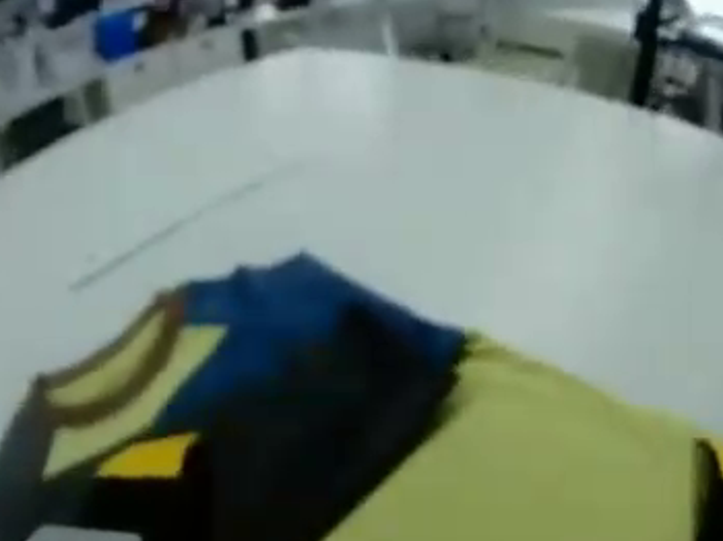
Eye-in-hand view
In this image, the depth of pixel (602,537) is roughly 14.5 centimeters.
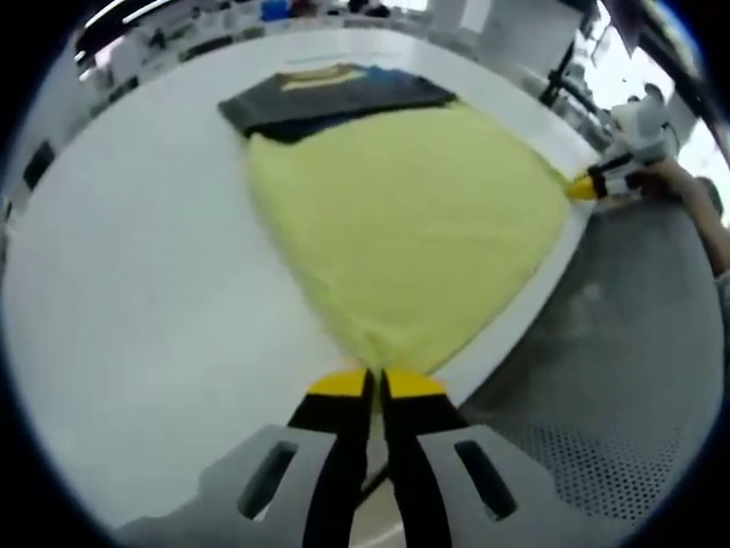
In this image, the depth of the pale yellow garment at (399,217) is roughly 17.1 centimeters.
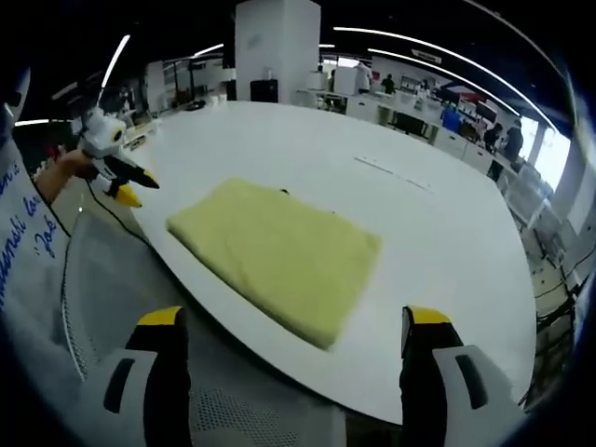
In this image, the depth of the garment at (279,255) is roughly 30.1 centimeters.
